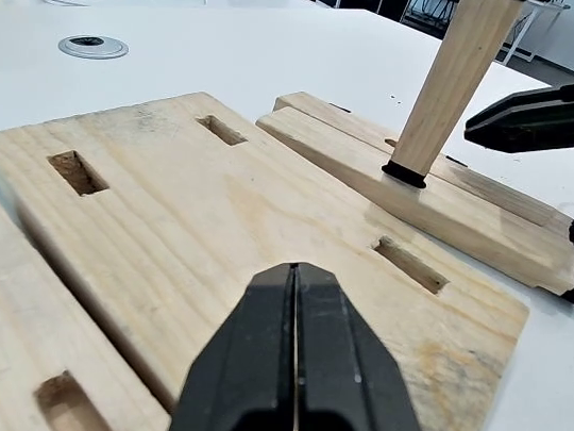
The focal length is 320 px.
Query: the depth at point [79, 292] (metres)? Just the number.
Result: 0.113
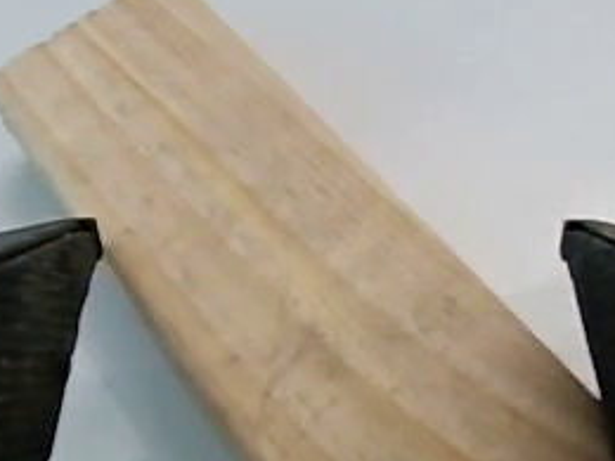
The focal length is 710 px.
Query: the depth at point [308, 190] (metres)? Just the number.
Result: 0.103
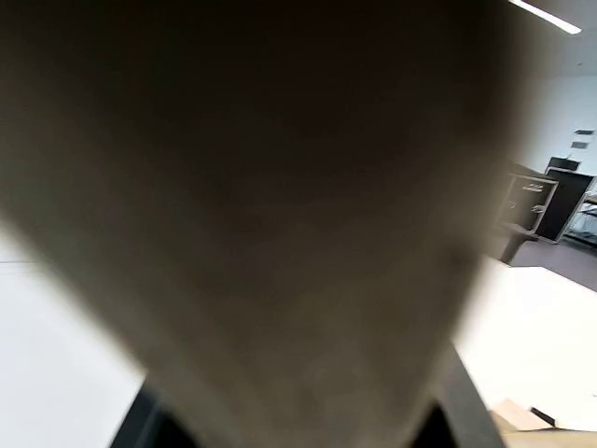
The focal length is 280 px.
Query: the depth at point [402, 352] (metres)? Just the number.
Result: 0.068
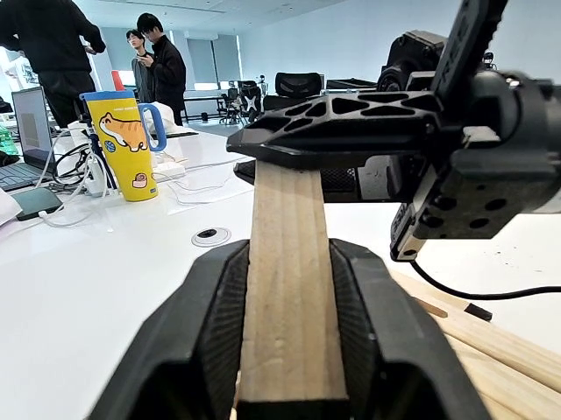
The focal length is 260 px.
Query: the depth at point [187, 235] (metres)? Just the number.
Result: 0.415
